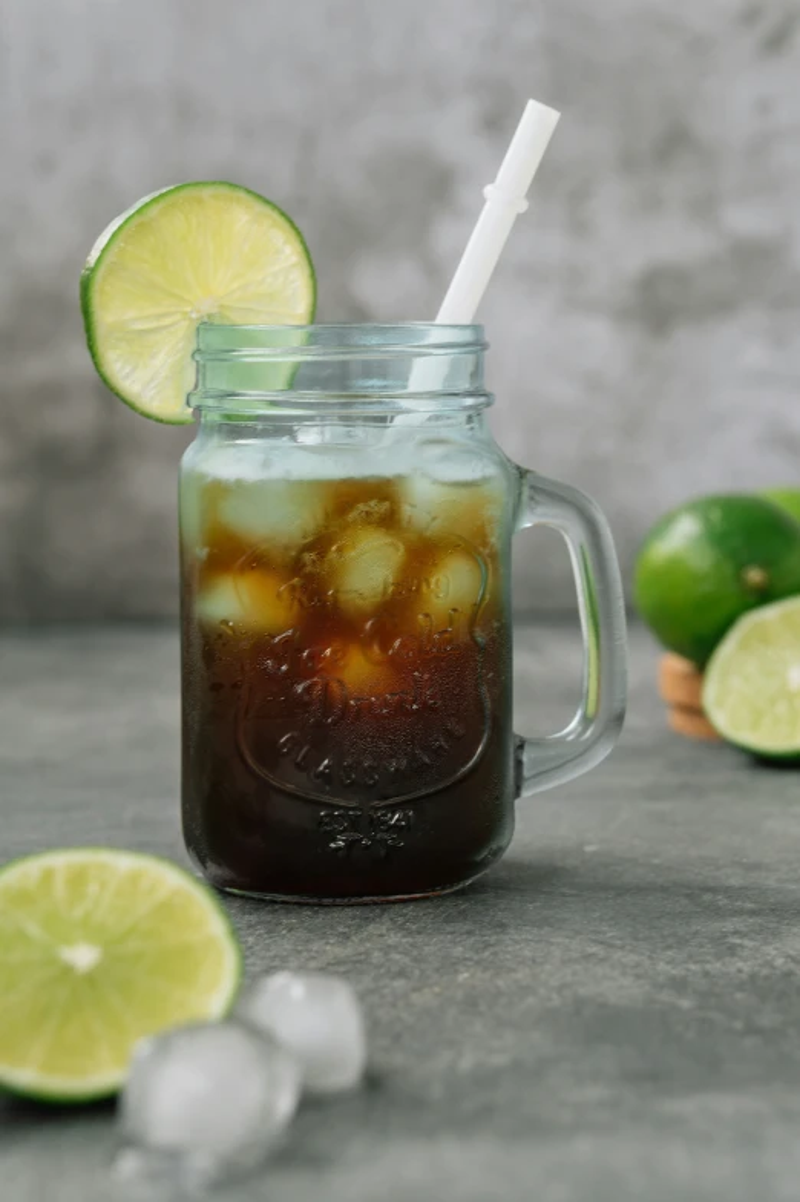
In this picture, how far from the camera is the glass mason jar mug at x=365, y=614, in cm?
approx. 59.0 cm
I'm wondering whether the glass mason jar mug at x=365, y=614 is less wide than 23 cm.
yes
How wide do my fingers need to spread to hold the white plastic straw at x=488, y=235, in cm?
approx. 0.7 cm
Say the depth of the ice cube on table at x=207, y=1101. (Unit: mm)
approx. 466 mm
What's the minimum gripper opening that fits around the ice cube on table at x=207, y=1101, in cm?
approx. 3.4 cm
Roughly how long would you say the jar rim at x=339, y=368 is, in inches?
approx. 2.5 in
